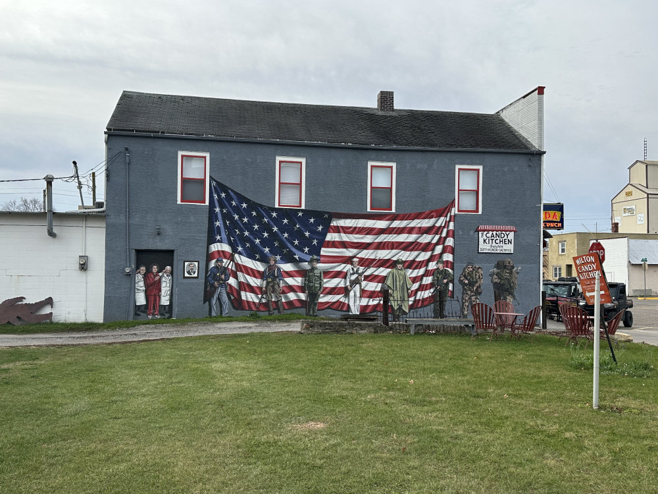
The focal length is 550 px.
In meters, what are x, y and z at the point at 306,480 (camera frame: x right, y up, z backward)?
(-0.21, -2.11, -4.98)

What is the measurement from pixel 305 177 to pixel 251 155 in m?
2.06

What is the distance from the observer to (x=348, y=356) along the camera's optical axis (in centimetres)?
1147

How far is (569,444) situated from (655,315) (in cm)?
2608

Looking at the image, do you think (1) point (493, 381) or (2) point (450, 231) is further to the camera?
(2) point (450, 231)

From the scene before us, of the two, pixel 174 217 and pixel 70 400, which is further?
pixel 174 217

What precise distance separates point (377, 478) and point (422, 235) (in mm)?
15614

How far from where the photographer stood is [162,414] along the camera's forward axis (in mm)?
7062

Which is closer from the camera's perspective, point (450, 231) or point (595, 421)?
point (595, 421)

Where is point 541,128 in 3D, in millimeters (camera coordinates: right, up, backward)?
(8057, 4470, -20891)

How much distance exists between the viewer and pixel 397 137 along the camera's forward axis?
2102 centimetres

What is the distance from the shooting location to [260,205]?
19562 mm

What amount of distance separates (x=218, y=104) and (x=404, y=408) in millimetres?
17494

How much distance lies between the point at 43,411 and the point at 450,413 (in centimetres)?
533

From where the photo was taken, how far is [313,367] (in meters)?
10.2

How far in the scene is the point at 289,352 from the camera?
12.0 metres

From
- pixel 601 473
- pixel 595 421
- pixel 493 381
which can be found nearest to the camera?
pixel 601 473

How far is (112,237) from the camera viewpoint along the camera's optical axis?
18.3 m

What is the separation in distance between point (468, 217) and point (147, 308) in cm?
1185

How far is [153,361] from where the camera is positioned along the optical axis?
36.2 ft

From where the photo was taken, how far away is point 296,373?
31.6ft

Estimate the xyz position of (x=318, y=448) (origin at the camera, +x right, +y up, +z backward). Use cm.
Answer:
(-11, -211, -580)

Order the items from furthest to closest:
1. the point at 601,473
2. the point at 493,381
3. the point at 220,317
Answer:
the point at 220,317
the point at 493,381
the point at 601,473
